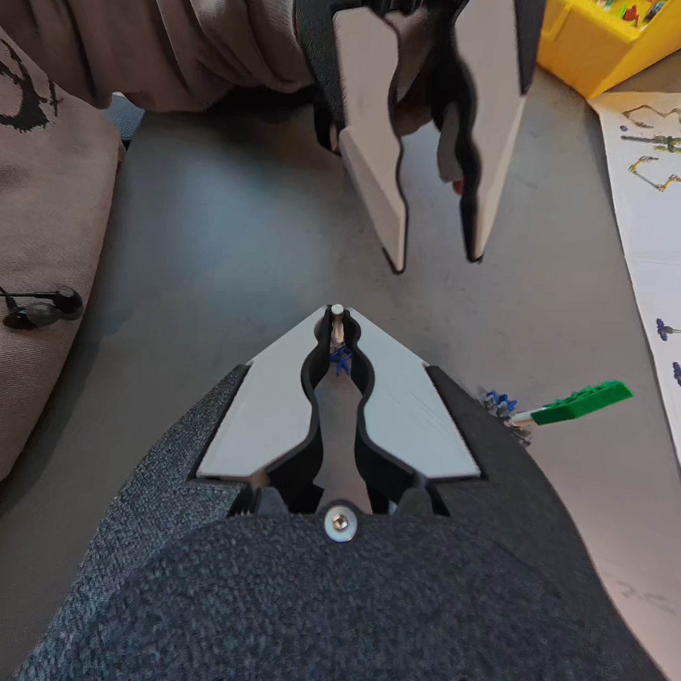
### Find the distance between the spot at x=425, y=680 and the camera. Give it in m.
0.037 m

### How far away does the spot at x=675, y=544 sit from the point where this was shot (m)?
0.154 m

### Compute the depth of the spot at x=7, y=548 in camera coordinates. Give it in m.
0.147 m

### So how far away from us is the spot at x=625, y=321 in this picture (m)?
0.197 m

